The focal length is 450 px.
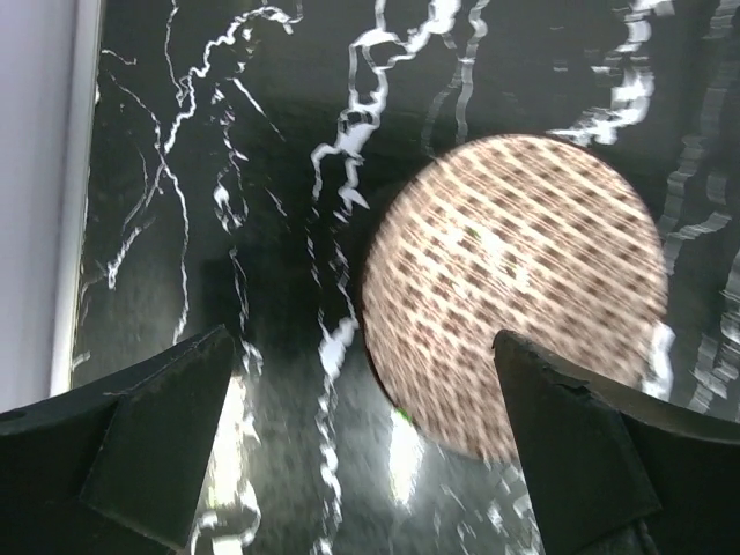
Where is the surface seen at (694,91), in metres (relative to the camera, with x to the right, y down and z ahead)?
(0.170, -0.100, 0.234)

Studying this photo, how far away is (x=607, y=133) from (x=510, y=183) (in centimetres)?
10.6

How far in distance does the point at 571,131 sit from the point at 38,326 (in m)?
0.258

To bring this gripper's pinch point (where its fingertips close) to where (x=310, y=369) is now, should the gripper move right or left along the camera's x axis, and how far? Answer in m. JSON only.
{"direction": "left", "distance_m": 0.026}

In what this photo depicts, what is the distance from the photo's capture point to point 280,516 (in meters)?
0.212

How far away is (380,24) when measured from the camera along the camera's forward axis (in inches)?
7.91

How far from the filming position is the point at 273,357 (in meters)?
0.205

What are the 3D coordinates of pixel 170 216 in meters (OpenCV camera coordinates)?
(-0.086, -0.028, 0.191)

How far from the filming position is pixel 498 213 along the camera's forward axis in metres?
0.160

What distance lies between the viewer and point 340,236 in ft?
0.675

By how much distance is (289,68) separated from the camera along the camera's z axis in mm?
195

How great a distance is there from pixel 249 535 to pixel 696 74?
1.060ft

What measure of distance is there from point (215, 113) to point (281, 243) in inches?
2.42

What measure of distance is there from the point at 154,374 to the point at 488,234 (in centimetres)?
11.4

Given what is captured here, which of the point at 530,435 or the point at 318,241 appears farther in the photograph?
the point at 318,241

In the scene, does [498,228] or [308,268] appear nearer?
[498,228]

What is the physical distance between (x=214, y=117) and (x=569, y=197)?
147 mm

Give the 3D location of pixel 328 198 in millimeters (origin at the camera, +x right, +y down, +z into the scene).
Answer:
(-19, -38, 203)

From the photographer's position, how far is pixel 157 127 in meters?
0.187

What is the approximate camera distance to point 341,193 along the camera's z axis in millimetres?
204

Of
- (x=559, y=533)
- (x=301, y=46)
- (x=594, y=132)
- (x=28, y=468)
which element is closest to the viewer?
(x=28, y=468)

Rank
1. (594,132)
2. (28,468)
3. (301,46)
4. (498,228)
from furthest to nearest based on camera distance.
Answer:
(594,132) > (301,46) > (498,228) > (28,468)

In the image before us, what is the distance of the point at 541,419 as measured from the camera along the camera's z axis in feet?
0.361

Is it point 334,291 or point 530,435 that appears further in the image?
point 334,291

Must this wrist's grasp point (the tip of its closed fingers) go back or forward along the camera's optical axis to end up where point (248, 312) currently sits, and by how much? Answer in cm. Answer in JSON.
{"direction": "forward", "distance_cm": 5.2}

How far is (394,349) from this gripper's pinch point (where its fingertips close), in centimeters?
1.3

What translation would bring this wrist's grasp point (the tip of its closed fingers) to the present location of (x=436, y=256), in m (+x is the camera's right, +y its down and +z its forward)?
(0.024, -0.028, 0.008)
